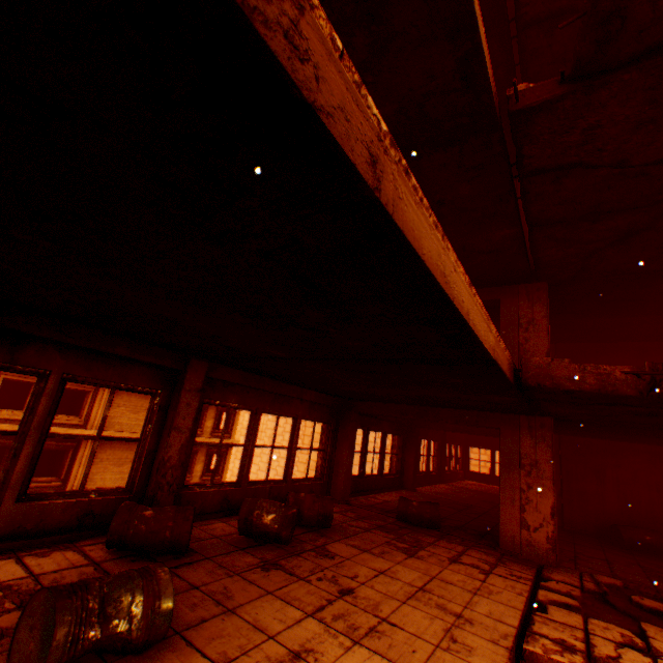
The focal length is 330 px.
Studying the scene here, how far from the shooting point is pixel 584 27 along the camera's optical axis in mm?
3137

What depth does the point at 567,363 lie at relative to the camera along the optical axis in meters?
3.92

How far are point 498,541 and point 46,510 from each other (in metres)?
7.50

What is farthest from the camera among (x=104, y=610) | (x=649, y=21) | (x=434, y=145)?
(x=434, y=145)

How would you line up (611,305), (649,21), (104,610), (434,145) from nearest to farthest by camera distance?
(104,610), (649,21), (434,145), (611,305)

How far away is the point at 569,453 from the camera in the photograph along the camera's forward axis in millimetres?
10242

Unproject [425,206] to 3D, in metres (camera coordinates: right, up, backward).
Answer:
(0.48, 0.64, -1.69)

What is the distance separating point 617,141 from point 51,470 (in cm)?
2727

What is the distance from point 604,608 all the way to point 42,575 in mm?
7076

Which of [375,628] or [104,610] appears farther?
[375,628]

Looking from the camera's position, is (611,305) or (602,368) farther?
(611,305)

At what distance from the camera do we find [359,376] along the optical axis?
5.22 meters

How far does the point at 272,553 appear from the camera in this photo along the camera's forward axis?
15.5 feet

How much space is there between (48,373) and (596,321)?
39.5ft

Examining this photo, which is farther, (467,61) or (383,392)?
(383,392)

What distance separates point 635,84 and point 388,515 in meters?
8.56

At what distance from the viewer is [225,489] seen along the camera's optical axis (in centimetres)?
627

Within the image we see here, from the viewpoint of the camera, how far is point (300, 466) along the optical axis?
50.8 m

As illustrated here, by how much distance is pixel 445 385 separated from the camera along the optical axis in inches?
193

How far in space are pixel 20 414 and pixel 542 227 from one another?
72.3 ft

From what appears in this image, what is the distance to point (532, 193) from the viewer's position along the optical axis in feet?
16.5

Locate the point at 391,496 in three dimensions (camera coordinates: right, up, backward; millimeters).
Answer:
(1894, -5253, -10539)

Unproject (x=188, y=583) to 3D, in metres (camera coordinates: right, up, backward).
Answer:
(-1.55, -2.72, -3.58)
